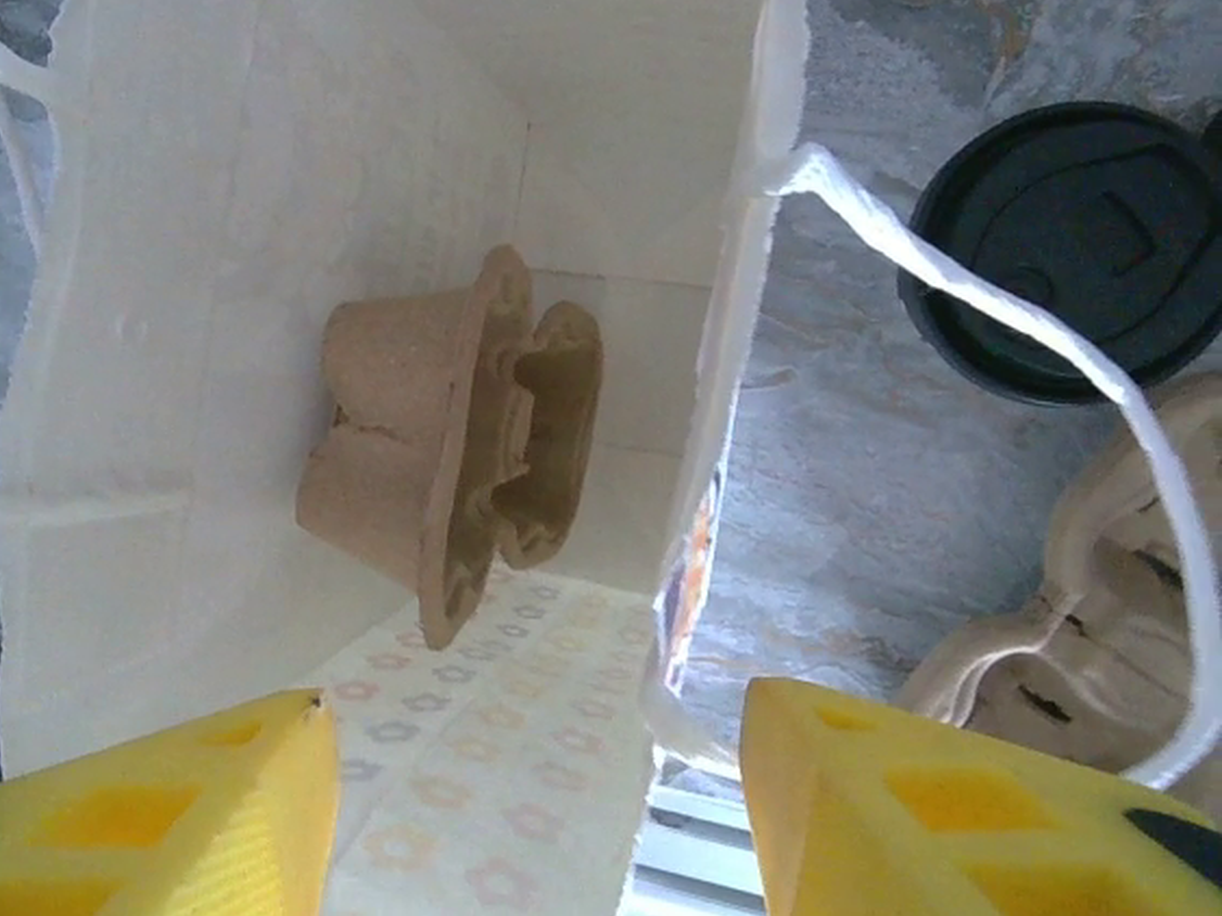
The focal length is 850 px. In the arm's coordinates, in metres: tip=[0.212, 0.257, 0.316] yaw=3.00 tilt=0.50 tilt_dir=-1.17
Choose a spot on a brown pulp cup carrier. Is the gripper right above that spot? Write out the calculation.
Brown pulp cup carrier: pixel (452, 456)
Going straight down, the gripper lands at: (717, 469)
Gap right in the image ≈ -0.046 m
Gap up in the image ≈ 0.022 m
Image right, in the arm's axes = (cos(yaw), sin(yaw)) = (cos(3.00), sin(3.00)) = (-0.990, 0.141)
Image up, in the arm's axes = (-sin(yaw), cos(yaw)) = (-0.141, -0.990)
Move = gap right × image right + gap up × image up = -0.046 × (-0.990, 0.141) + 0.022 × (-0.141, -0.990) = (0.042, -0.028) m
Goal = tip + move = (0.212, 0.257) + (0.042, -0.028) = (0.254, 0.229) m
Length of the move = √(0.042² + (-0.028)²) = 0.050 m
Lined up (within 0.02 m)? 0.050 ≥ 0.02, so no
